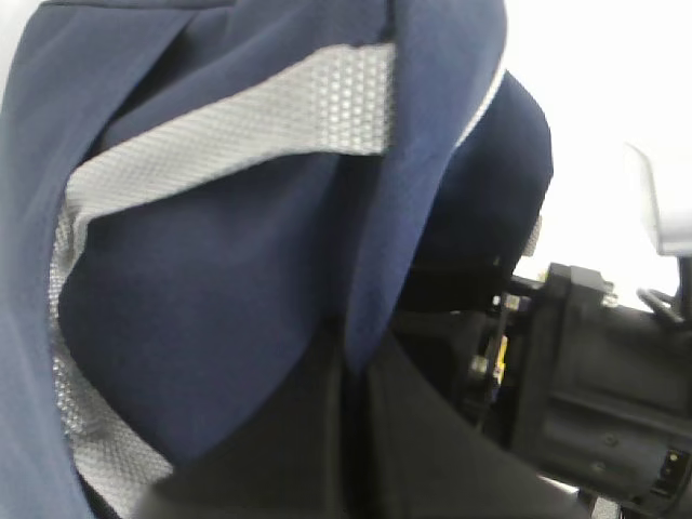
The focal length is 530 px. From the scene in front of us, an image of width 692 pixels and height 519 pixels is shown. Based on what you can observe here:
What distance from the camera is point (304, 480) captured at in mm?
59

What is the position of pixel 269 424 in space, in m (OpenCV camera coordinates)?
(-0.011, 0.026, 0.075)

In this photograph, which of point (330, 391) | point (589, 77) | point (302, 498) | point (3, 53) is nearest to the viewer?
point (302, 498)

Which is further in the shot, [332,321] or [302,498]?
[332,321]

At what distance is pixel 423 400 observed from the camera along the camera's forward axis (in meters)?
0.084

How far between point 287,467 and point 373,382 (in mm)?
30

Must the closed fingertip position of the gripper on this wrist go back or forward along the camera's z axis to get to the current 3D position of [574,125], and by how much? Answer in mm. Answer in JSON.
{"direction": "forward", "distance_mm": 352}

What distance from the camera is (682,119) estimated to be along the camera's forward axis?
0.541m

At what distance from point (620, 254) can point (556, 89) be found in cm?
17.8

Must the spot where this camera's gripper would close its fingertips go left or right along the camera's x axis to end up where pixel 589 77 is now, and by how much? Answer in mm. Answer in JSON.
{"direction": "right", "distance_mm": 212}

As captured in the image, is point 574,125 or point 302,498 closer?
point 302,498

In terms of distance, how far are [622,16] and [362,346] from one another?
19.66 inches

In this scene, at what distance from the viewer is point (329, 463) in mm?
64

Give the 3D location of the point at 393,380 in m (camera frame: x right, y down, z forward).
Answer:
(0.008, 0.023, 0.090)

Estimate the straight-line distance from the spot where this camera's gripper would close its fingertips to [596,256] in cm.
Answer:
45.0

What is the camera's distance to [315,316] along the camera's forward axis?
0.424ft

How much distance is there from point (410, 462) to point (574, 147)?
46.9cm

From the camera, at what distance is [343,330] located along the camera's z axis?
110mm

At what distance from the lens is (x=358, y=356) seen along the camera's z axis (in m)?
0.100

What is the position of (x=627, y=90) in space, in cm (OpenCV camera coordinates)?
(26.1, -14.1, 49.8)

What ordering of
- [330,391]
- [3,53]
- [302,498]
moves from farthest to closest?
[3,53] → [330,391] → [302,498]

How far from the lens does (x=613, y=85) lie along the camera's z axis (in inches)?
19.18

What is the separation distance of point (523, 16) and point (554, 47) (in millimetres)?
40

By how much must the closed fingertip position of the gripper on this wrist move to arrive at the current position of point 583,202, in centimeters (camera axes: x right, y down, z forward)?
(21.5, -6.8, 37.0)

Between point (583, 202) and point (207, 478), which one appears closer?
point (207, 478)

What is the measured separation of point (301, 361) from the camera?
9.5cm
